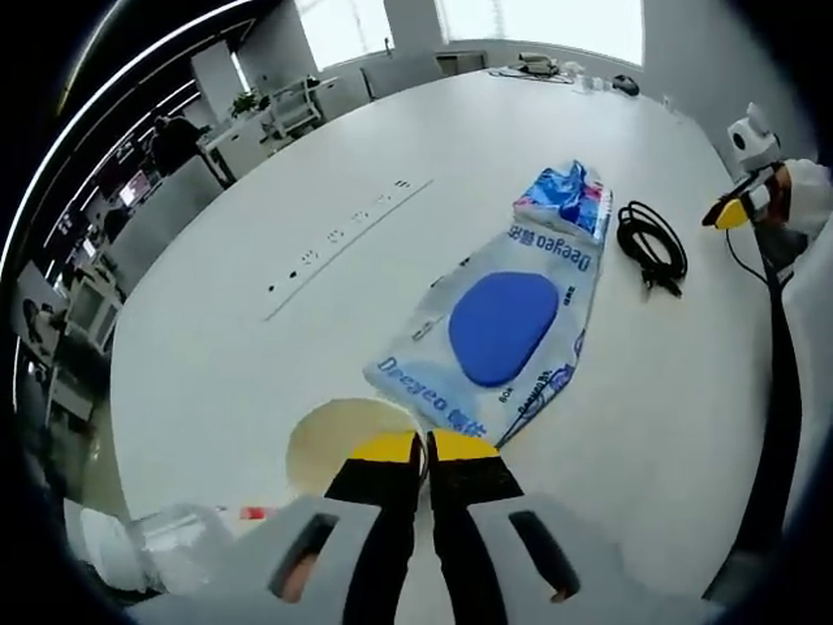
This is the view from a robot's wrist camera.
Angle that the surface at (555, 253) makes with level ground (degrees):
35
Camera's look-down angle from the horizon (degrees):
55
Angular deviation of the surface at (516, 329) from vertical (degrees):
87
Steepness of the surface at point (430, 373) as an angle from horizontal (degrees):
15
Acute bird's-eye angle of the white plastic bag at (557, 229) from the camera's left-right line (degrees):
56
